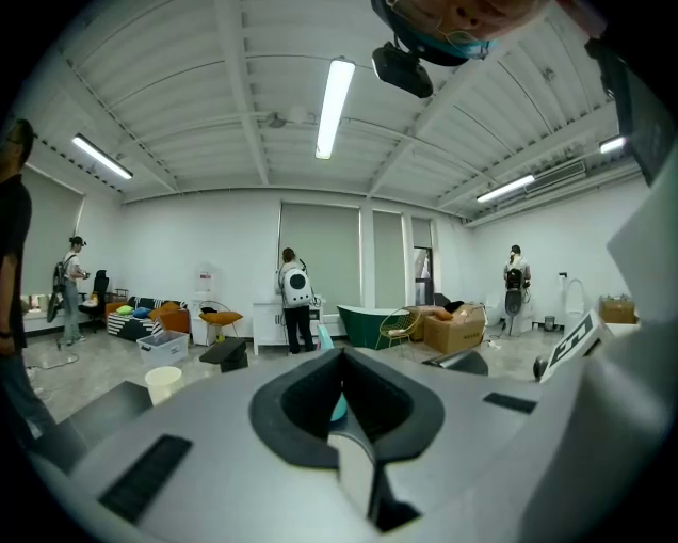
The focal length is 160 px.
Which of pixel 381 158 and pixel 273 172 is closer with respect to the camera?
pixel 381 158

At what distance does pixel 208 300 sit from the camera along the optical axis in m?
2.06

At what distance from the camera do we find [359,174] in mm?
2423

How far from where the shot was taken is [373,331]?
2102 mm

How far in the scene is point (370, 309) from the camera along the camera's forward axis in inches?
102.83

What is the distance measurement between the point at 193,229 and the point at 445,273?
16.600 ft

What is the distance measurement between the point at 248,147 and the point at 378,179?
77.69 inches

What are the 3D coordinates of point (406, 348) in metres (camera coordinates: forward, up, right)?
(2.091, -1.115, 0.977)

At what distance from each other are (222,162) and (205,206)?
2.860 feet

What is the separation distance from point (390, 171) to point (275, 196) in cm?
194.6

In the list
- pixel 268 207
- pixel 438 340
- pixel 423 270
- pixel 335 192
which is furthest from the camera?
pixel 423 270

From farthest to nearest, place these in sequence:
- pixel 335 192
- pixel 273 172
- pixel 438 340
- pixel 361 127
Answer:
pixel 335 192 > pixel 273 172 > pixel 438 340 > pixel 361 127

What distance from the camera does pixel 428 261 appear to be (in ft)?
11.04

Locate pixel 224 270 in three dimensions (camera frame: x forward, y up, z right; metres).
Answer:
(2.275, 0.016, -1.847)

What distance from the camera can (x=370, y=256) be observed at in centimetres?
286.6

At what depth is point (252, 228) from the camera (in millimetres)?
2438

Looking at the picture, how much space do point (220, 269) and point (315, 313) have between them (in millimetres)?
1705

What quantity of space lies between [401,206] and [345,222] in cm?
126.9

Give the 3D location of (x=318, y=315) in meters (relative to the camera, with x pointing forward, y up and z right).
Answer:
(2.172, -0.608, -0.289)

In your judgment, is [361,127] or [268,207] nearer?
[361,127]

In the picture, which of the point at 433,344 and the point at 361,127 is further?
the point at 433,344

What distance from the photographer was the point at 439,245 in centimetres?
322.1

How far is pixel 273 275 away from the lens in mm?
2458
